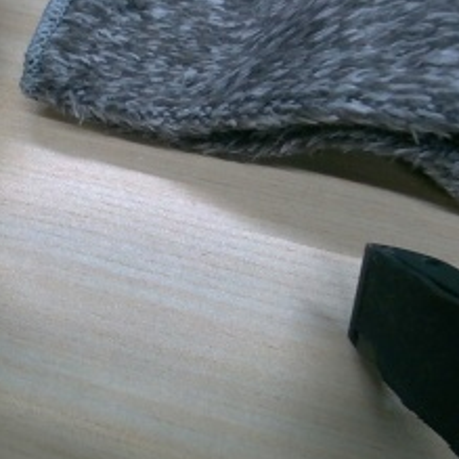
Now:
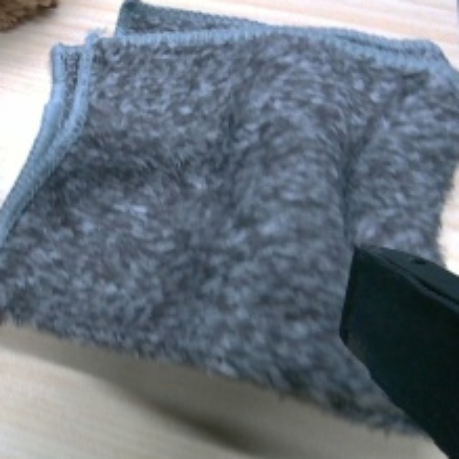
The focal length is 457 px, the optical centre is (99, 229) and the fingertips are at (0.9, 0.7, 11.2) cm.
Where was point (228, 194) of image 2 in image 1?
out of view
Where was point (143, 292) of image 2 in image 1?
[230, 70]
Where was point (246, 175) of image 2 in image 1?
out of view
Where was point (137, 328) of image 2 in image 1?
[229, 96]
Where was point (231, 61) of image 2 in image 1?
out of view
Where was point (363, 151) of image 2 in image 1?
out of view
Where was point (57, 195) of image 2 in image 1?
out of view
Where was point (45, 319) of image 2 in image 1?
[114, 100]
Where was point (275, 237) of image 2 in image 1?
out of view
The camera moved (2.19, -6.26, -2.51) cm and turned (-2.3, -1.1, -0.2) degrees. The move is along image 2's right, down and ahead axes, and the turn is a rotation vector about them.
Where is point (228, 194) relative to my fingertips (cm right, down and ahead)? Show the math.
Same point in image 1: out of view, so can't triangulate
Estimated depth ≈ 14.4 cm
Right of the camera = (x − centre x) × depth ÷ focal length = (228 − 99) × 14.4 ÷ 457 = 4.1 cm
Down from the camera = (y − centre y) × depth ÷ focal length = (194 − 229) × 14.4 ÷ 457 = -1.1 cm
Offset = (right, down, depth) − fingertips = (4.1, -1.1, 14.4) − (0.9, 0.7, 11.2) = (3.2, -1.8, 3.2) cm
Is that point where the fingertips would close? no
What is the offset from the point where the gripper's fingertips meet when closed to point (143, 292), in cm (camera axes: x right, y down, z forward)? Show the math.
Same point in image 1: (230, 70)
Lens distortion: small
With the camera's turn undone = (230, 70) rotated by (2.3, 1.1, 0.2) degrees = (242, 49)
Shift in y = 49 − 292 = -243 px
Pixels from centre = 49 − 229 = -180 px
Depth = (focal length × move down − pixels from centre × move ahead) ÷ shift = (457 × (-6.26) − (-180) × (-2.51)) ÷ (-243) = (-2860.82 − 451.8) ÷ (-243) = -3312.62 ÷ (-243) = 13.6 cm
Right of the camera = (x − centre x) × depth ÷ focal length = (143 − 99) × 13.6 ÷ 457 = 1.3 cm
Down from the camera = (y − centre y) × depth ÷ focal length = (292 − 229) × 13.6 ÷ 457 = 1.9 cm
Offset = (right, down, depth) − fingertips = (1.3, 1.9, 13.6) − (0.9, 0.7, 11.2) = (0.4, 1.2, 2.4) cm
Is that point where the fingertips would close? no
